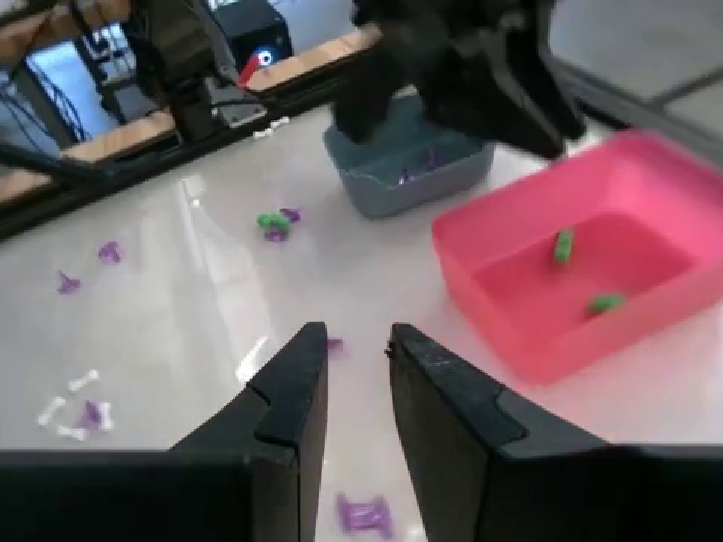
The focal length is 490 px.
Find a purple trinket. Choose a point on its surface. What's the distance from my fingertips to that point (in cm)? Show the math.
Where the fingertips would meet: at (370, 352), depth ≈ 10.9 cm
Purple trinket: at (362, 517), depth ≈ 28.9 cm
Forward = object depth − fingertip depth = 28.9 − 10.9 = 18.0 cm
Right of the fingertips ≈ 1.3 cm
Down from the fingertips ≈ 12.9 cm
Straight-line distance = √(forward² + right² + down²) = √(18.0² + 1.3² + 12.9²) = 22.2 cm
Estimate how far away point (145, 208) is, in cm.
57.6
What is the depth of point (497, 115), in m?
0.26
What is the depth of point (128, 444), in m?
0.36
